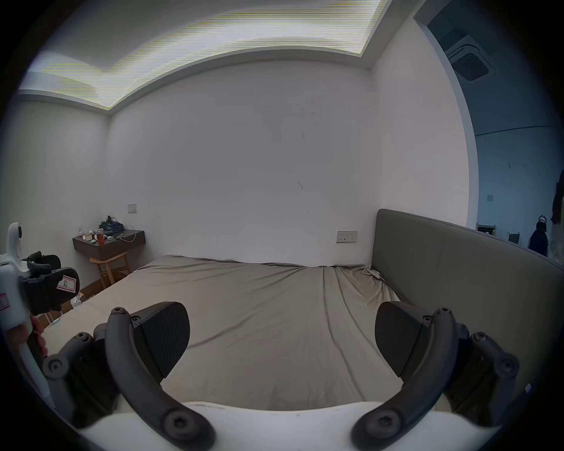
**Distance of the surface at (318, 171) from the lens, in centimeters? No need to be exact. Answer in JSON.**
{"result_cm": 123}

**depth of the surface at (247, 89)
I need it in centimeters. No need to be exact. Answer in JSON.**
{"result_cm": 111}

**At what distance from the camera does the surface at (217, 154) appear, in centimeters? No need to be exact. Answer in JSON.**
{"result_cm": 124}

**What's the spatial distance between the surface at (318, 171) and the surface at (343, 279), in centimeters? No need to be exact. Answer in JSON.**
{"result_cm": 83}

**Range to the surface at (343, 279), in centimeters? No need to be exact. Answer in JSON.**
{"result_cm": 113}

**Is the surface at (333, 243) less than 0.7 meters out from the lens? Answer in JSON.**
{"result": false}

